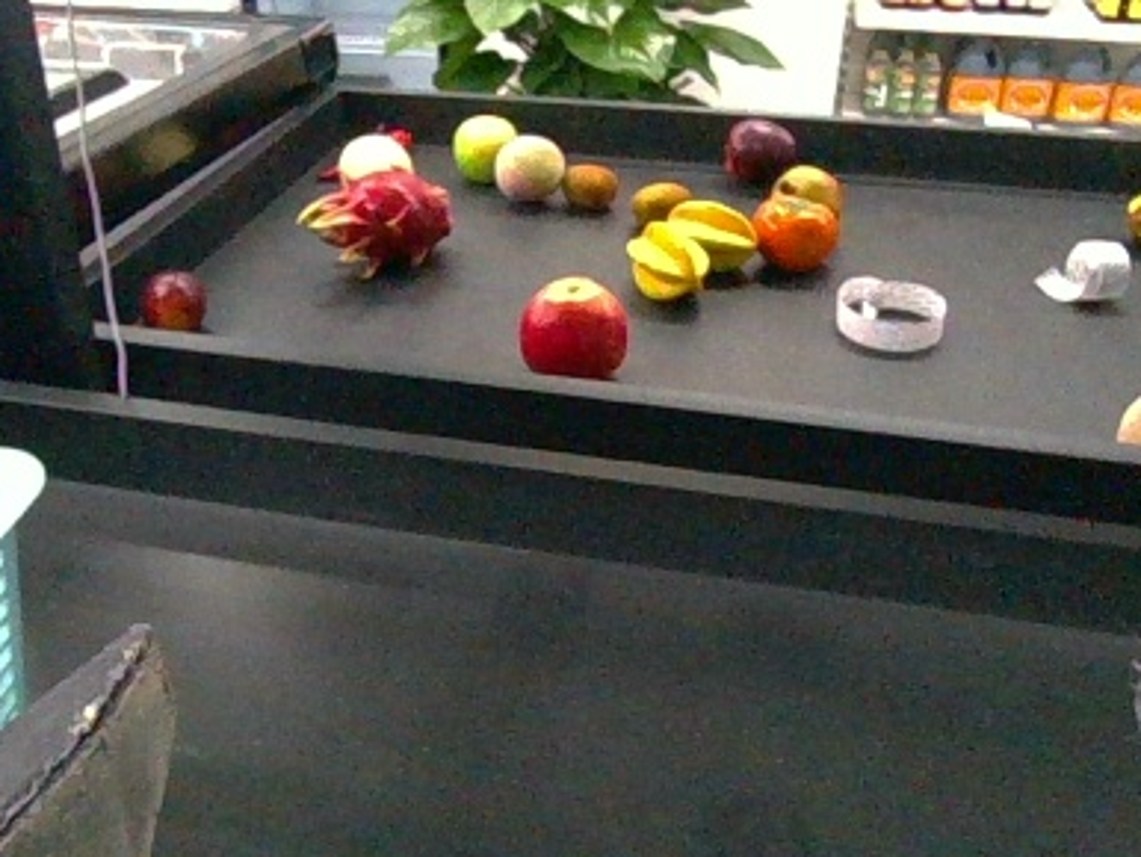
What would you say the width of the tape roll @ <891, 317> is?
Approx. 0.099 m

